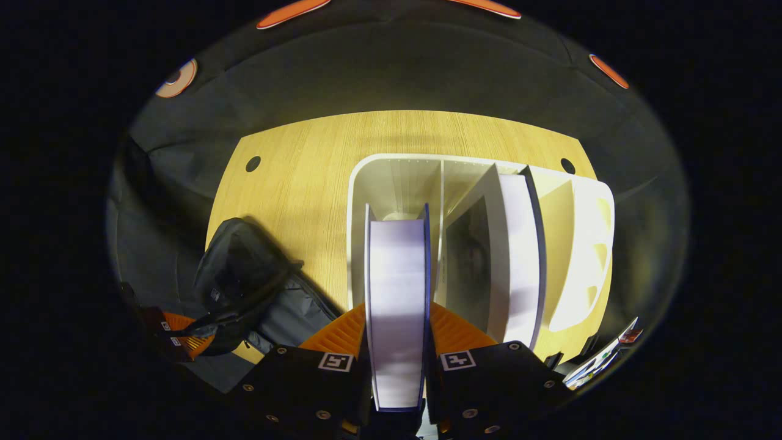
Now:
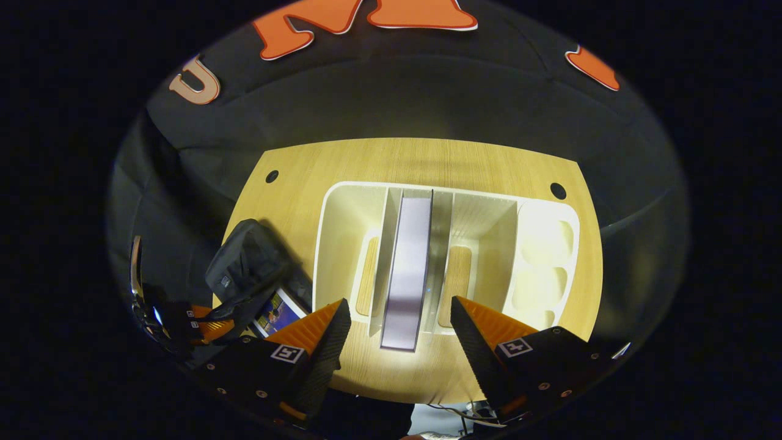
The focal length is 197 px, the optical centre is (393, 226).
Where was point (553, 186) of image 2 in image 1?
[563, 161]
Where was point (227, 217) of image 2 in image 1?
[206, 219]
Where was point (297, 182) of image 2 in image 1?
[284, 167]
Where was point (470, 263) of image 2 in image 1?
hidden
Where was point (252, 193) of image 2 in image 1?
[231, 186]
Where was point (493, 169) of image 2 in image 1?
[508, 144]
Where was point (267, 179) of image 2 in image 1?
[248, 168]
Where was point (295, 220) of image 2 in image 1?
[288, 214]
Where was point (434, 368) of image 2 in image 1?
hidden
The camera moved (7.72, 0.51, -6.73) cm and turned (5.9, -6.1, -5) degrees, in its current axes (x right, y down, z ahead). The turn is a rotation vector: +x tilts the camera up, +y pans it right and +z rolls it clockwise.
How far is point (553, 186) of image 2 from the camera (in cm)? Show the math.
In image 1: (563, 161)
Lens distortion: too large to triangulate
Estimated depth ≈ 38.0 cm
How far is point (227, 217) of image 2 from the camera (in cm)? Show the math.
In image 1: (206, 219)
Lens distortion: too large to triangulate
Estimated depth ≈ 82.7 cm
